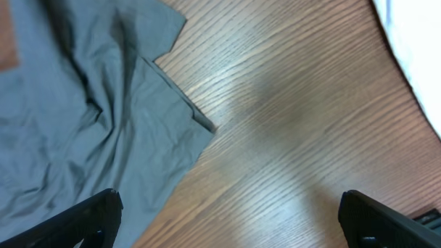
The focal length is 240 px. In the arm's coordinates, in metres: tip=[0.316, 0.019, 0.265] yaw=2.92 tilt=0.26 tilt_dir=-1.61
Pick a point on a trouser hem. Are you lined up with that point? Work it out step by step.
Trouser hem: pixel (86, 117)
Spot straight below the gripper: (240, 109)
Gap right in the picture: about -0.223 m
Gap up in the picture: about -0.009 m
Picture right, in the arm's axes = (cos(yaw), sin(yaw)) = (cos(2.92), sin(2.92)) = (-0.976, 0.220)
Picture up, in the arm's axes = (-sin(yaw), cos(yaw)) = (-0.220, -0.976)
Move = gap right * picture right + gap up * picture up = -0.223 * (-0.976, 0.220) + (-0.009) * (-0.220, -0.976) = (0.220, -0.040) m
Goal = tip + move = (0.316, 0.019) + (0.220, -0.040) = (0.536, -0.021) m
Distance to move = sqrt(0.220^2 + (-0.040)^2) = 0.224 m
Lined up (within 0.02 m)? 0.224 >= 0.02, so no
